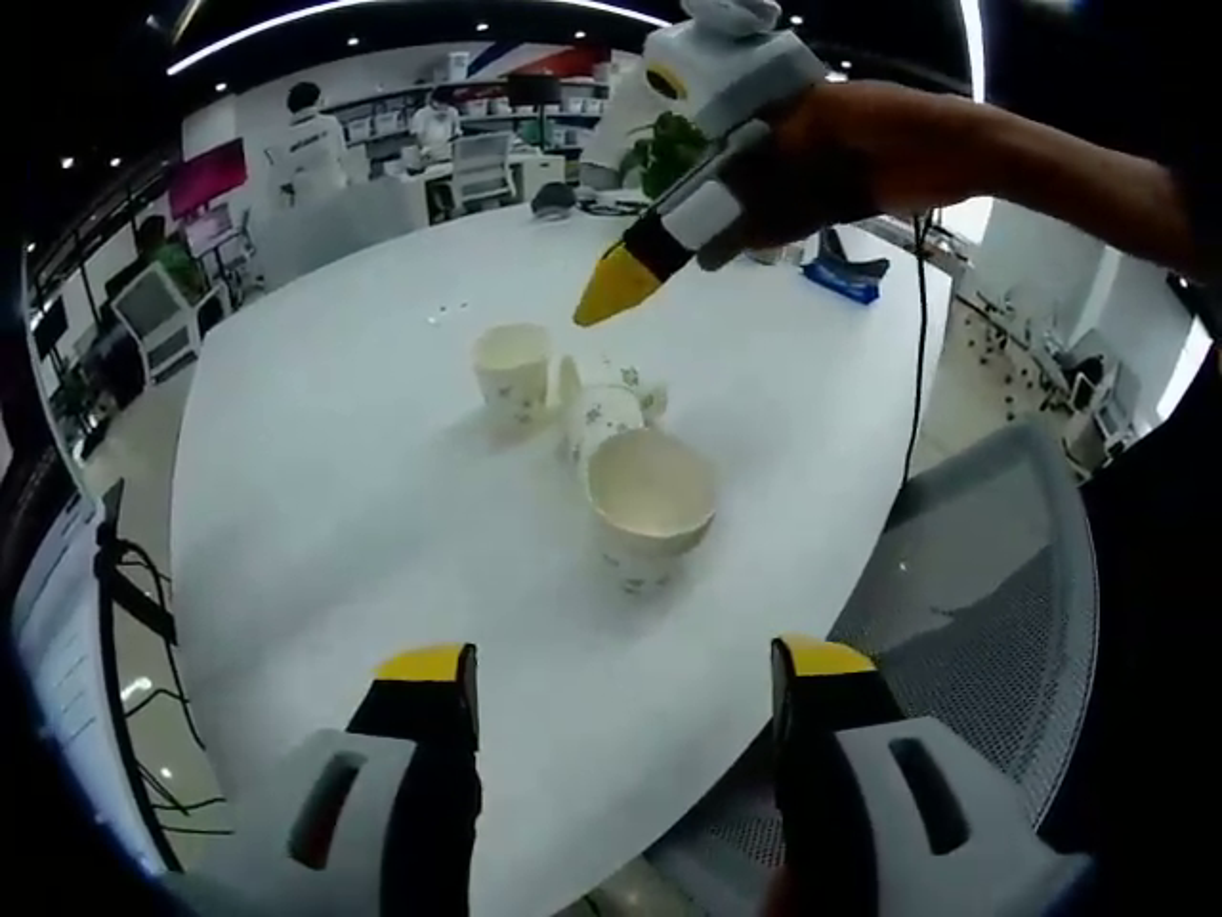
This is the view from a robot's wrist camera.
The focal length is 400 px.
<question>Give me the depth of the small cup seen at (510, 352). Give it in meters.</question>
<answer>Roughly 0.317 meters.</answer>
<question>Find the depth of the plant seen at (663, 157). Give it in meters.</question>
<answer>Roughly 0.648 meters.</answer>
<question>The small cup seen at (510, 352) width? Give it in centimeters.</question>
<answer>Roughly 5.8 centimeters.</answer>
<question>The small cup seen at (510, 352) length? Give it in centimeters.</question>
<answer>Roughly 9.1 centimeters.</answer>
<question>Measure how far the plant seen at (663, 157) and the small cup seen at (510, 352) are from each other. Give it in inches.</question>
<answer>Roughly 25.2 inches.</answer>
